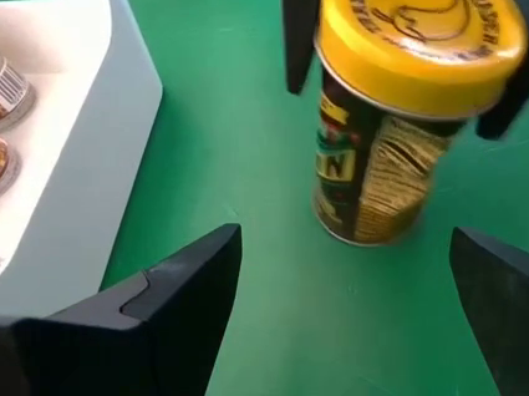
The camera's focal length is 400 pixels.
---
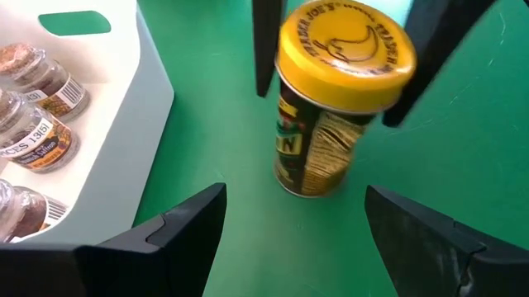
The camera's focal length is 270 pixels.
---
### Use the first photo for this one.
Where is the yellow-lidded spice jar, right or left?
Right

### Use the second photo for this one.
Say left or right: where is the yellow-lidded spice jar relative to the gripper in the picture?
Right

